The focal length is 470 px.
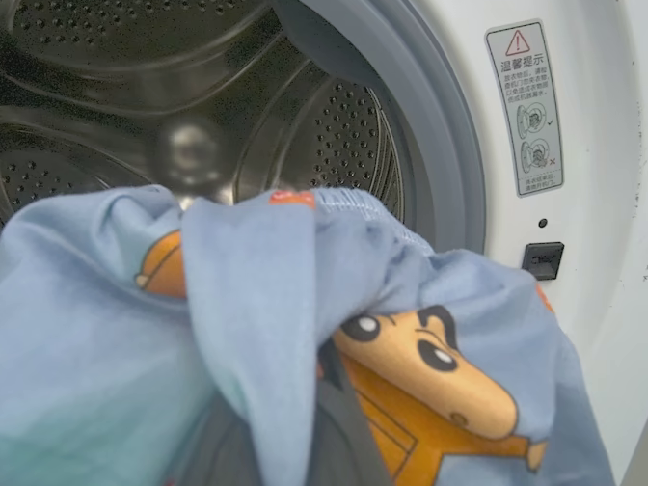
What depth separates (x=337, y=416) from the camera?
72 millimetres

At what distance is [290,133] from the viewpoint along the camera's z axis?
0.516 m

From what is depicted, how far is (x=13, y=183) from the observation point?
480mm

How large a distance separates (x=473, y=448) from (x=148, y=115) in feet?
1.563

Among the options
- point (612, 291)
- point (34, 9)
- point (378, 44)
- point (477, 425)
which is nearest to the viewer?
point (477, 425)

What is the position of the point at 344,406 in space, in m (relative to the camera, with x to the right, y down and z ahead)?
(0.003, 0.025, 0.073)

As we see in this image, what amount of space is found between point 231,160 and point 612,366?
394mm

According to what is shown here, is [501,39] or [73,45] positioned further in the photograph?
[73,45]

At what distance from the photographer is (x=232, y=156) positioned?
20.40 inches

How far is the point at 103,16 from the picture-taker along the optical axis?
44.4 centimetres

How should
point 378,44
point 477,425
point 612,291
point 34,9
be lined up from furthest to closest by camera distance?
point 34,9, point 612,291, point 378,44, point 477,425

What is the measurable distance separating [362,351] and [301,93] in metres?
0.442

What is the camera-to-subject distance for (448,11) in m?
0.195

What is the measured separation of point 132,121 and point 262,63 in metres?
0.150

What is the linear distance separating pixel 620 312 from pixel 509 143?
0.384 ft

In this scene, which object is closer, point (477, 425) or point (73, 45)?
point (477, 425)

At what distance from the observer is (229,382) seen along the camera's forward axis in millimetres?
71

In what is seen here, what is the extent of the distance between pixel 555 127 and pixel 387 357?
18.6 cm

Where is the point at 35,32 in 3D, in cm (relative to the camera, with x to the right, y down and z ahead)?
(-28.1, -20.6, 43.8)

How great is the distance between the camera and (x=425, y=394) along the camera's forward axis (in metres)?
0.088

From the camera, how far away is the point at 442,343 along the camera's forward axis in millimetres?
93

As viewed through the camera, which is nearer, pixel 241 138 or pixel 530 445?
pixel 530 445

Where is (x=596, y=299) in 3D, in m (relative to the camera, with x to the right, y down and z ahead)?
(0.146, 0.031, 0.262)
